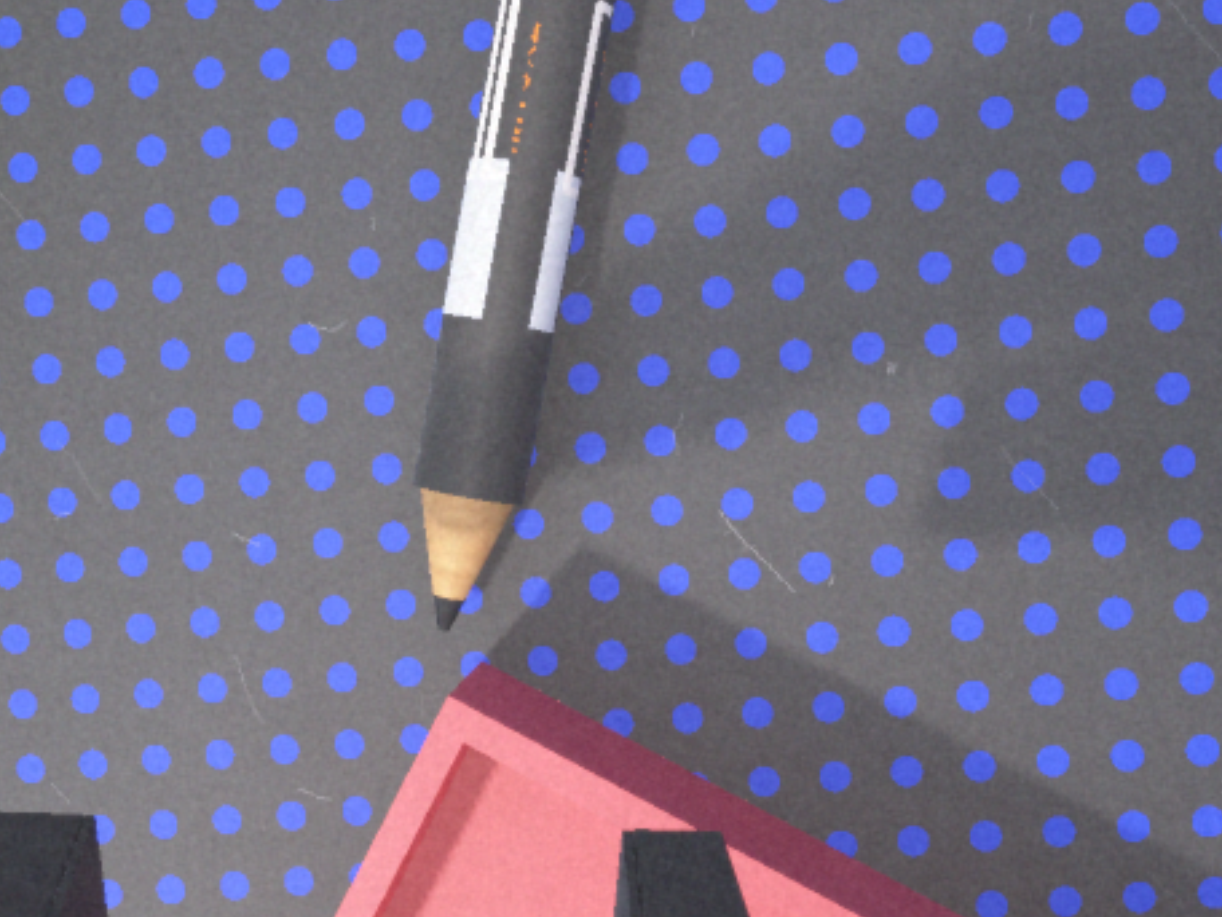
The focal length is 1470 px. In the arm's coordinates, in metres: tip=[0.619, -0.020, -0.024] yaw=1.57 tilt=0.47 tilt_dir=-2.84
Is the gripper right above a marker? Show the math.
Marker: at (518, 213)
Going straight down, the gripper lands at: (436, 783)
Error right in the picture ≈ 0.006 m
Error up in the picture ≈ 0.071 m
Picture right, in the arm's axes = (cos(yaw), sin(yaw)) = (cos(1.57), sin(1.57)) = (0.001, 1.000)
Picture up, in the arm's axes = (-sin(yaw), cos(yaw)) = (-1.000, 0.001)
Move = error right * picture right + error up * picture up = 0.006 * (0.001, 1.000) + 0.071 * (-1.000, 0.001) = (-0.071, 0.006) m
New position = tip + move = (0.619, -0.020) + (-0.071, 0.006) = (0.548, -0.014) m
Length of the move = sqrt((-0.071)^2 + 0.006^2) = 0.071 m
Lined up (within 0.02 m)? 0.071 >= 0.02, so no
